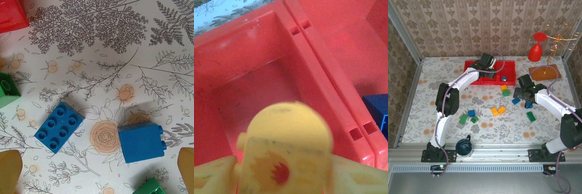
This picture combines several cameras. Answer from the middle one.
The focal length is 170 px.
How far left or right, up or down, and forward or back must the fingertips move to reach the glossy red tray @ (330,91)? You'd move 3.6 cm to the right, 2.8 cm up and 3.9 cm forward.
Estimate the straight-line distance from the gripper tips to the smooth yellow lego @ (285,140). It measures 2.4 cm.
